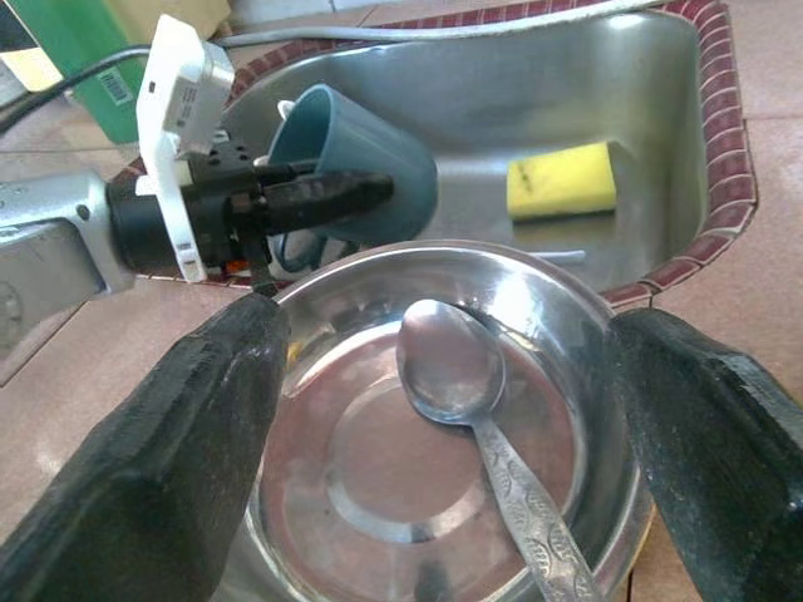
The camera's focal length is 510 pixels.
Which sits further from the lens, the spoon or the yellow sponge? yellow sponge
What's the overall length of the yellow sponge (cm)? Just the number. 9.0
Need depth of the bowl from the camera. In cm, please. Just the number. 16.9
